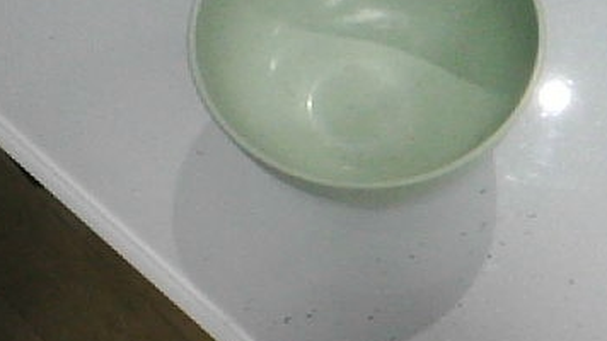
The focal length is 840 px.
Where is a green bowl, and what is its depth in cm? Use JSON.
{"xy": [367, 26], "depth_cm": 36.8}
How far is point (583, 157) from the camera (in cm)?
36.4
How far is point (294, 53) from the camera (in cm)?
35.9
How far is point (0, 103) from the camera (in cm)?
37.6
